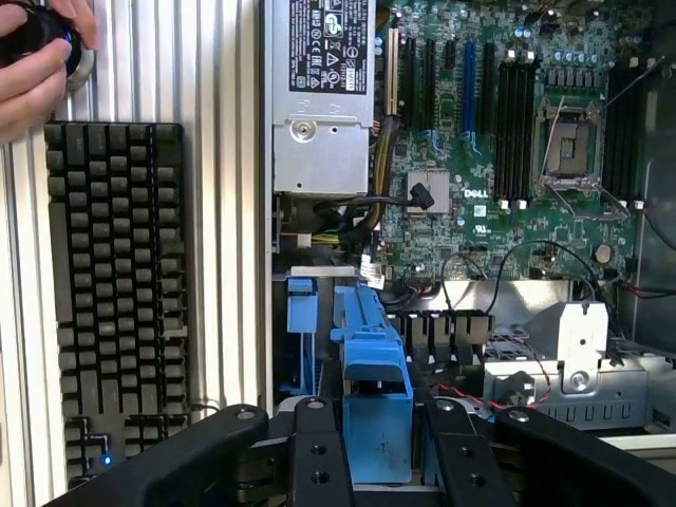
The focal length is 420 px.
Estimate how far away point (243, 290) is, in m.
0.443
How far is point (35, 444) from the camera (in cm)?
43.9
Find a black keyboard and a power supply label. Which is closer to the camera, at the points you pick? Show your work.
Black keyboard: at (116, 173), depth ~ 39.1 cm
Power supply label: at (327, 29), depth ~ 26.6 cm
Compare the depths: 26.6 < 39.1
Closer: power supply label
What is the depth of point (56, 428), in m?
0.437
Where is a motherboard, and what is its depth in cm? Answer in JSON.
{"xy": [518, 106], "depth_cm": 43.5}
